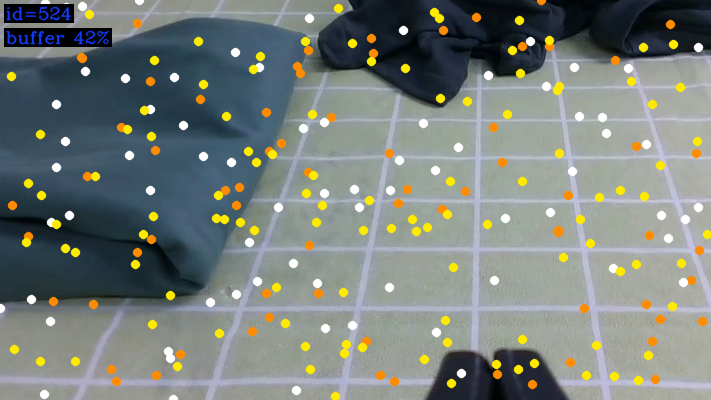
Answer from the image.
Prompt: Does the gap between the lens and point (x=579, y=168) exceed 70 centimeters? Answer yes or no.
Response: No

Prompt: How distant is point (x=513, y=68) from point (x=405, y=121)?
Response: 8.0 centimeters

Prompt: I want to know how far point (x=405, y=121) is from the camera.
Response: 46.7 centimeters

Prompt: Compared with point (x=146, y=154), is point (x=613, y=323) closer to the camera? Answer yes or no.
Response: Yes

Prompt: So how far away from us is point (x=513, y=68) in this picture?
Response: 49.4 centimeters

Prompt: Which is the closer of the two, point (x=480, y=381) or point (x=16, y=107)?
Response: Point (x=480, y=381)

